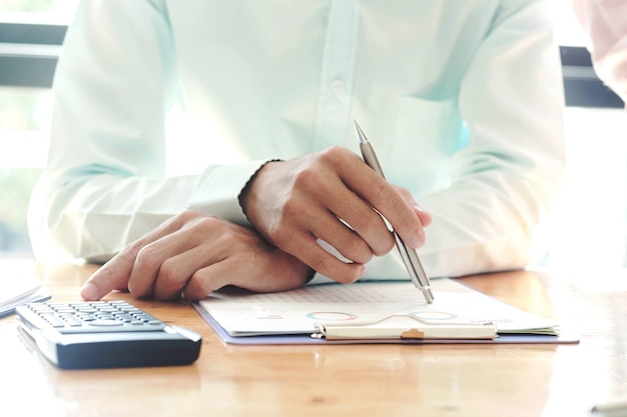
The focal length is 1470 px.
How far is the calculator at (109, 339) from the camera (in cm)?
80.7
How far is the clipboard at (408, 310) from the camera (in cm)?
92.4
